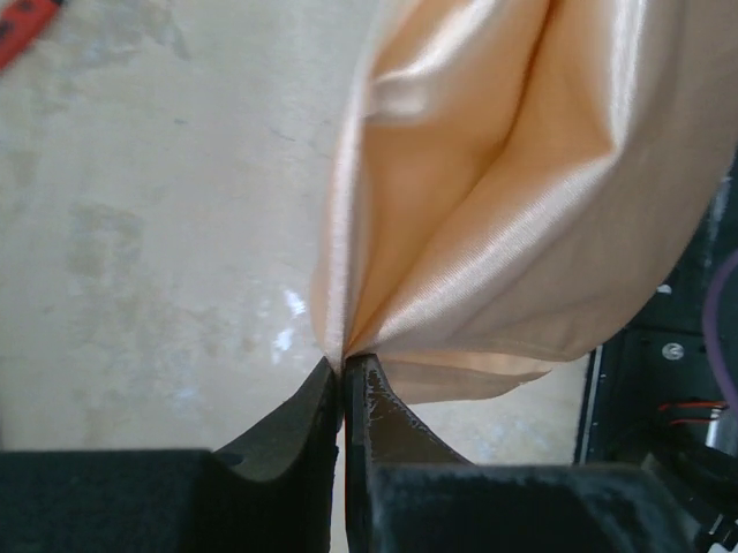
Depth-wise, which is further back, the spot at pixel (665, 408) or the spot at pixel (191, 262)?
The spot at pixel (191, 262)
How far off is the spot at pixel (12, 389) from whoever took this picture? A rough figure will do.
51 cm
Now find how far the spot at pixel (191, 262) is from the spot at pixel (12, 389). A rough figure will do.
25 cm
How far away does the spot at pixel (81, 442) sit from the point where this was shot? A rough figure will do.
50 cm
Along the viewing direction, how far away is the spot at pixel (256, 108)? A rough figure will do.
42 cm
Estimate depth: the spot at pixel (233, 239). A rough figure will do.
44 cm
